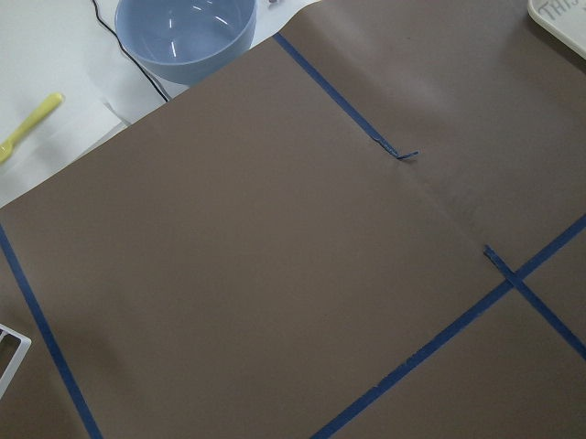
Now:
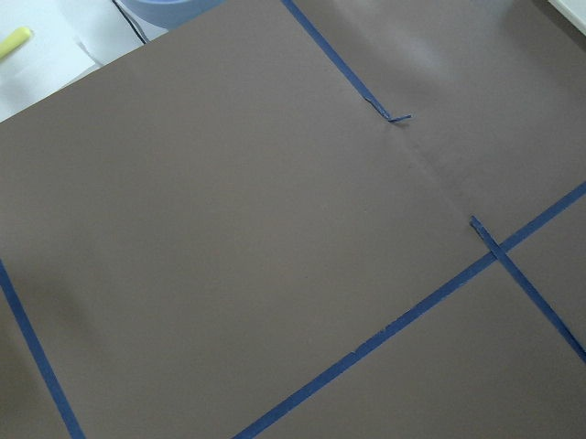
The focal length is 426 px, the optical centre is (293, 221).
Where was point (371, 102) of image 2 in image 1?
[378, 141]
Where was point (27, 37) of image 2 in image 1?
[59, 102]
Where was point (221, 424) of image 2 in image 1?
out of view
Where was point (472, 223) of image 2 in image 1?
[486, 252]
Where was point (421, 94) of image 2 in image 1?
[427, 130]
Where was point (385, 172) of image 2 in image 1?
[397, 207]
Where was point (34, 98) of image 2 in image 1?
[67, 158]
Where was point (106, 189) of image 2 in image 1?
[135, 240]
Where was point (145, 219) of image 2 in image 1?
[171, 267]
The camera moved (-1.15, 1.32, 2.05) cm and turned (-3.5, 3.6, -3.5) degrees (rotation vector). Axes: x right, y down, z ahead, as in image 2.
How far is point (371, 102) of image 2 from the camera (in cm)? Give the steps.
Same point in image 1: (378, 141)
Lens distortion: small
With the camera's turn undone = (378, 141) rotated by (3.5, -3.6, 3.5) degrees = (357, 119)
Parallax in y = 119 - 102 = 17 px
Pixels from centre = 119 - 221 = -102 px
Depth = (focal length × move down - pixels from centre × move ahead) / parallax = (426 × 1.32 - (-102) × 2.05) / 17 = (562.32 - (-209.1)) / 17 = 771.42 / 17 = 45.4 cm
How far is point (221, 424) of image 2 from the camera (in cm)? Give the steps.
Same point in image 1: out of view, so can't triangulate
Estimated depth ≈ 36.3 cm
